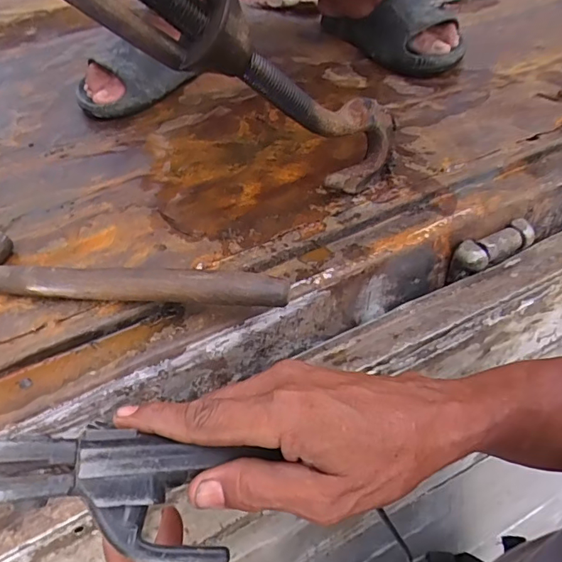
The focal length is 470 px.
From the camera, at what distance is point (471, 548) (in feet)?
2.168

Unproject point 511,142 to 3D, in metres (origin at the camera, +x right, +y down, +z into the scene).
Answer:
(0.246, -0.149, 0.526)

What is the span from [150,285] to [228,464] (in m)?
0.167

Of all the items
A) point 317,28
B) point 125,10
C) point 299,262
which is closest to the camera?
point 125,10

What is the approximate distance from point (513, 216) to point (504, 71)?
29.9 cm

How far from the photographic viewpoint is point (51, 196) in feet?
1.634

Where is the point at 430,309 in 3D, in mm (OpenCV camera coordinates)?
(136, 27, 443)

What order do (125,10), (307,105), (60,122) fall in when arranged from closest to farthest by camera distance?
(125,10) < (307,105) < (60,122)

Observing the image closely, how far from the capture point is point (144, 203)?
0.480 metres

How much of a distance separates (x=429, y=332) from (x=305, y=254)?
0.128 m

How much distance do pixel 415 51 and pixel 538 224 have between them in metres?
0.313

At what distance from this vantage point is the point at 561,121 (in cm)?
55.5

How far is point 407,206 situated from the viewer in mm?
465

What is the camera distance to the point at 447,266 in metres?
0.466

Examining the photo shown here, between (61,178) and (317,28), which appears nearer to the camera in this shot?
(61,178)

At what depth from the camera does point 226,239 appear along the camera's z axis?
1.399ft

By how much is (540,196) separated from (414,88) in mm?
250

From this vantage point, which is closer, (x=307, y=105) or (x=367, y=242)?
(x=307, y=105)

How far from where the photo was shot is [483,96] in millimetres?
621

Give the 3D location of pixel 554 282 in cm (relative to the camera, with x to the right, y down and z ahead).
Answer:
(25.9, 0.2, 46.7)

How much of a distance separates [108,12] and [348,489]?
0.967 ft

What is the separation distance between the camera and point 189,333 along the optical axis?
0.370 m

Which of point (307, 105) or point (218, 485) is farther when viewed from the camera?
point (307, 105)
